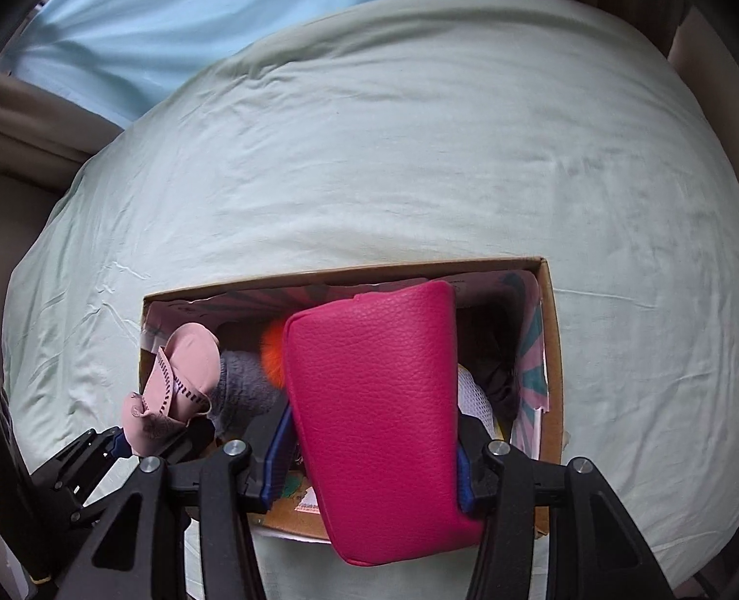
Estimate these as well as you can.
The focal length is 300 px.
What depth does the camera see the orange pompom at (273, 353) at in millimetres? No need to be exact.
203 millimetres.
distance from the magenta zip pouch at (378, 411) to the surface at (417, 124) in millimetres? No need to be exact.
299 millimetres.
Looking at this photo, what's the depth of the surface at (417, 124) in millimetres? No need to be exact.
280 millimetres.
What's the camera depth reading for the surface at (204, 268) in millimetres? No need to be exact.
321 millimetres.
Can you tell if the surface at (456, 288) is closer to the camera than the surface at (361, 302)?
No.
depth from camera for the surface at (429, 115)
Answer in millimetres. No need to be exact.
278 millimetres.
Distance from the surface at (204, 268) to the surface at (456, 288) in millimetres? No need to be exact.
292 millimetres.
